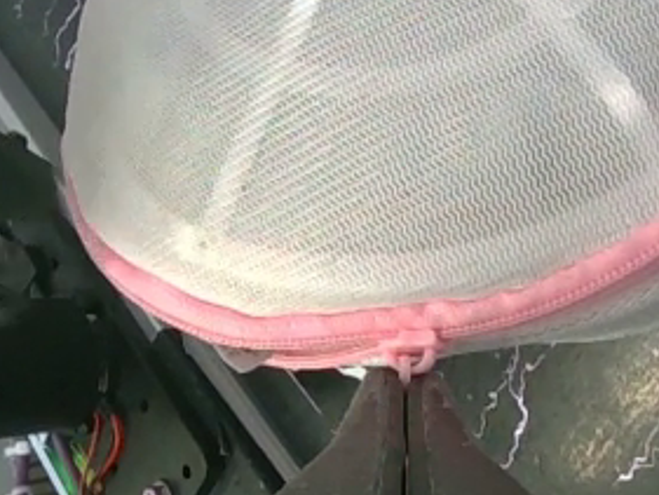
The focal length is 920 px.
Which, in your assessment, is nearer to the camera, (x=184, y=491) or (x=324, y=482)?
(x=324, y=482)

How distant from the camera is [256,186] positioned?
136 millimetres

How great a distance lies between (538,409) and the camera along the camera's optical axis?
0.285 meters

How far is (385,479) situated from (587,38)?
0.220ft

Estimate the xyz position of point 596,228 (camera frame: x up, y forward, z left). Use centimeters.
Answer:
(0.3, 12.4, -3.7)

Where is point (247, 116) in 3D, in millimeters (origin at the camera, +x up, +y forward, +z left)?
(19, 138, 12)

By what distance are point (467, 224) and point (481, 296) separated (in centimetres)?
1.0

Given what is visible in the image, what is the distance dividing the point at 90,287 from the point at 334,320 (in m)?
0.344

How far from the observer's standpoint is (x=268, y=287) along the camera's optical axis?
0.136 meters

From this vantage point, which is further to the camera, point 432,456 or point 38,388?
point 38,388

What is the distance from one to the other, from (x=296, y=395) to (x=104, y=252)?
0.727 feet

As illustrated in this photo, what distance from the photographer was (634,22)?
124 millimetres

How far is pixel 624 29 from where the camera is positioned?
4.88 inches

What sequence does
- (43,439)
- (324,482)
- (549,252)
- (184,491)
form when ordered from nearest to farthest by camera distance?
(324,482), (549,252), (184,491), (43,439)

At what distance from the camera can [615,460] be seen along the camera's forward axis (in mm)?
265

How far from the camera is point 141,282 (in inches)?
5.77

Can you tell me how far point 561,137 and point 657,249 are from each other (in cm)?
2.0

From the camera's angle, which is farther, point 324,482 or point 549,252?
point 549,252

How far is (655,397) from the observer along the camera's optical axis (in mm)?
257

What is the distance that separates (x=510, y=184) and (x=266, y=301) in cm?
3.9

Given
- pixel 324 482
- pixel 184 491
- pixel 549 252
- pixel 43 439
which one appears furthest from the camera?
pixel 43 439

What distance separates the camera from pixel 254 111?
13.7 centimetres

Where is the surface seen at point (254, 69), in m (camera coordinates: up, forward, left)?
(0.026, 0.138, 0.011)
